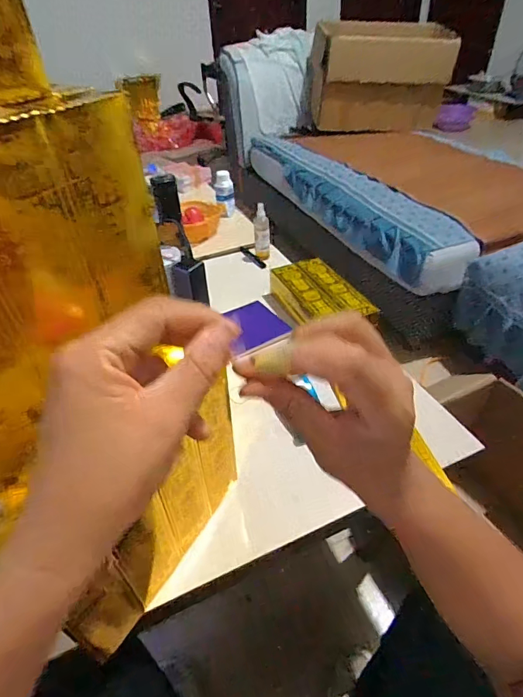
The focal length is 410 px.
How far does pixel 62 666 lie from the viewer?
0.496 metres

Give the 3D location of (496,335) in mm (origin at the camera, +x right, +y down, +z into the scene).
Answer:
(741, -42, 1287)

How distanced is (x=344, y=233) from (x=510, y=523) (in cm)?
118.1

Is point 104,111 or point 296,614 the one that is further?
point 296,614

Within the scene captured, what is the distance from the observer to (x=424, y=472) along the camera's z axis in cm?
27.8

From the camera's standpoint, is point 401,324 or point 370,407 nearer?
point 370,407

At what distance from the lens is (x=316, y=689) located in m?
0.828

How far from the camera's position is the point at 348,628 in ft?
2.888

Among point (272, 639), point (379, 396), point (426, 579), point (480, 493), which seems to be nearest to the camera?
point (379, 396)

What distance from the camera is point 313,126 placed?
231.8 centimetres

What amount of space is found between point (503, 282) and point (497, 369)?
0.944 ft

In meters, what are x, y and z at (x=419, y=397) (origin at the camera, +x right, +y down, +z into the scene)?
(0.292, 0.091, 0.752)

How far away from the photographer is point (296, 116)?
8.320 feet

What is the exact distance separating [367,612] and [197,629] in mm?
386

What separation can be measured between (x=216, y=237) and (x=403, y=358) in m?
0.886

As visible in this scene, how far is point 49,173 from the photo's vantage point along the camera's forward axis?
252 millimetres

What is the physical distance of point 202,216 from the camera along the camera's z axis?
4.245ft

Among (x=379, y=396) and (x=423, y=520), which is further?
(x=423, y=520)

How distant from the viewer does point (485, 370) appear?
4.505 feet

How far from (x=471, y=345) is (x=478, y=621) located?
4.095ft

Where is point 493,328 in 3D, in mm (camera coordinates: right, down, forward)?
(732, -62, 1288)

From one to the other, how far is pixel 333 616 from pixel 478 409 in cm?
61.4

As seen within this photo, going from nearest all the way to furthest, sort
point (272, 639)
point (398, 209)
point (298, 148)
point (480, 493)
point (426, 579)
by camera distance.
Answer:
point (426, 579), point (272, 639), point (480, 493), point (398, 209), point (298, 148)
